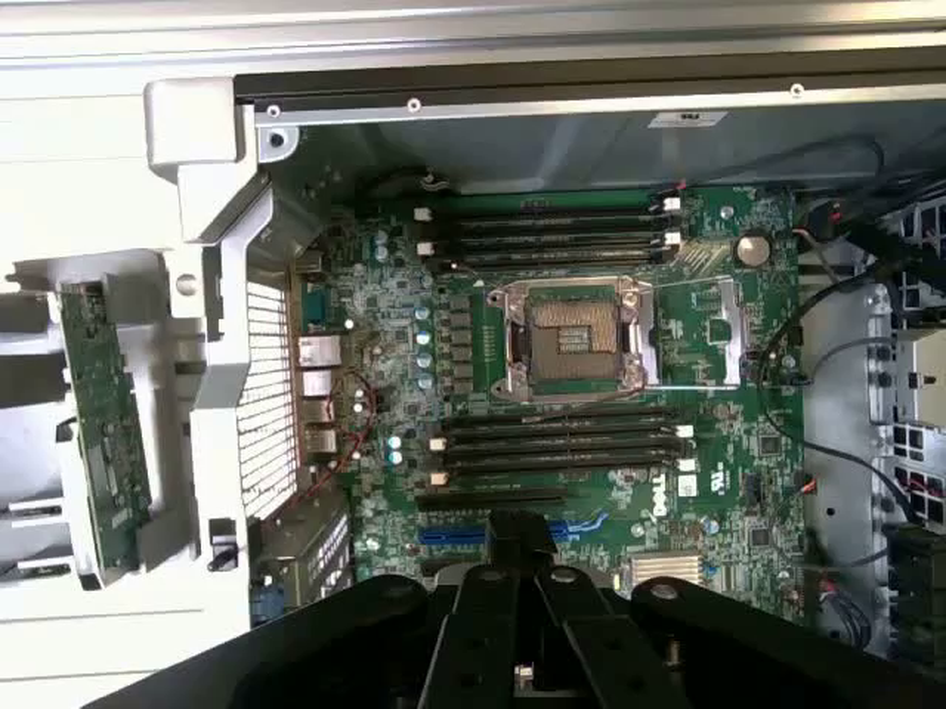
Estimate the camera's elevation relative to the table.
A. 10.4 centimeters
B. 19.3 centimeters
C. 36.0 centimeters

C. 36.0 centimeters

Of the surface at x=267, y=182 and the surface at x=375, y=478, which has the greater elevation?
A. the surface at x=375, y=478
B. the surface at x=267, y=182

B. the surface at x=267, y=182

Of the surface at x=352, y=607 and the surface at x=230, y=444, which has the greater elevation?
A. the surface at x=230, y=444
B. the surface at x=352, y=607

B. the surface at x=352, y=607

